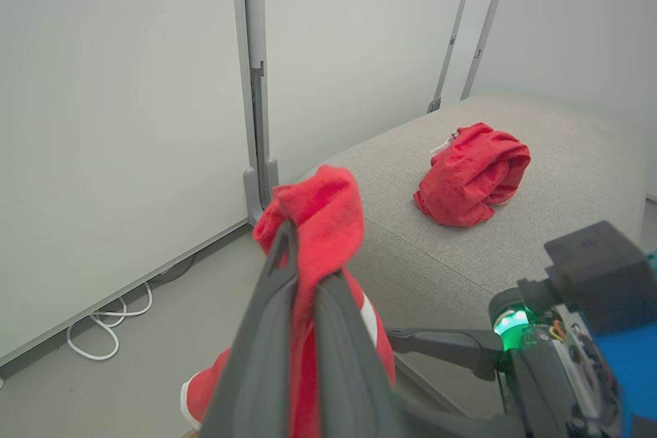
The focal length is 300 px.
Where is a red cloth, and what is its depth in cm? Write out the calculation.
Position in the image: (470, 181)
Endpoints: (449, 224), (495, 130)
Span in pixels = √((495 − 449)² + (224 − 130)²) = 105 px
Physical span ≈ 14.5 cm
Distance = focal length × physical span ÷ span in pixels = 300 × 14.5 ÷ 105 = 41.4 cm
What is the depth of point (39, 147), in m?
0.46
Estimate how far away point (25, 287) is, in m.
0.53
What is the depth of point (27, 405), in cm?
54.3
